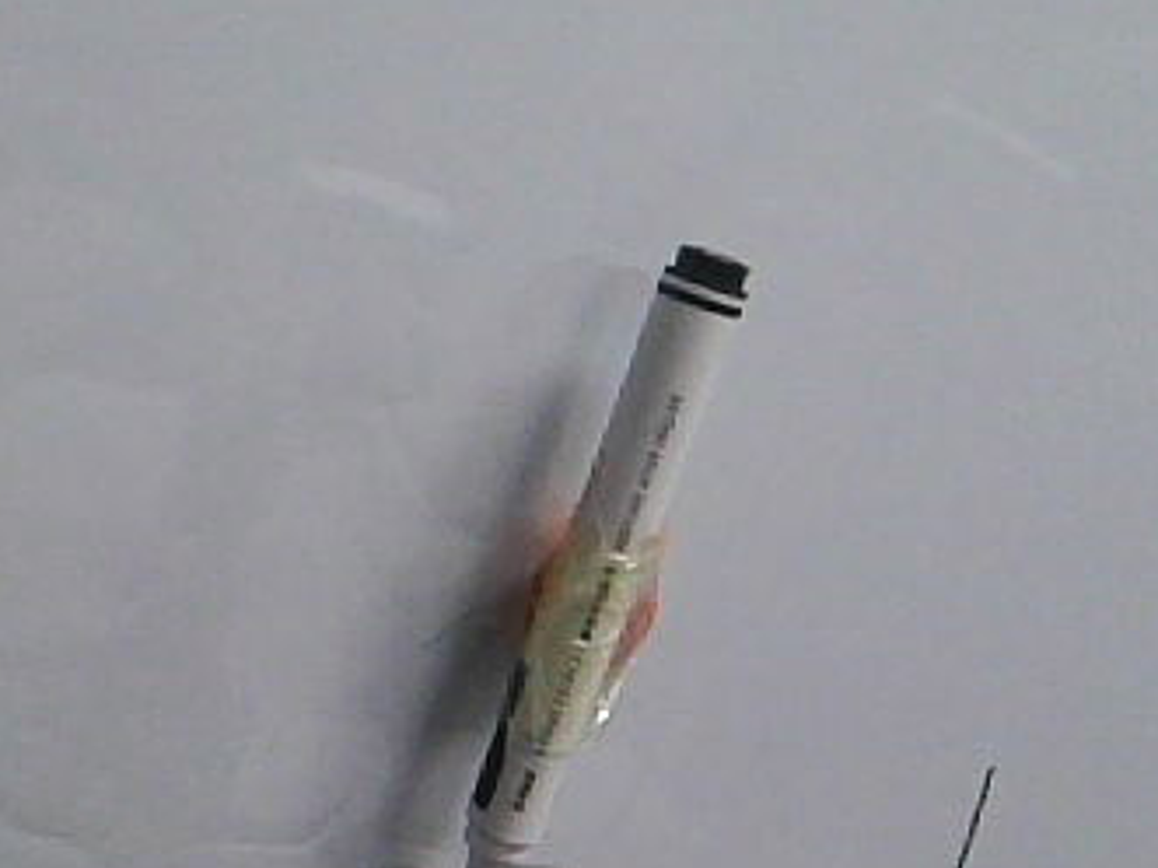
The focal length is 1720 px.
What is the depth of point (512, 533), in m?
0.304
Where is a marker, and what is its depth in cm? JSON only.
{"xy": [565, 677], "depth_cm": 31.0}
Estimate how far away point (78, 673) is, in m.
0.277
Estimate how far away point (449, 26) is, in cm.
26.6
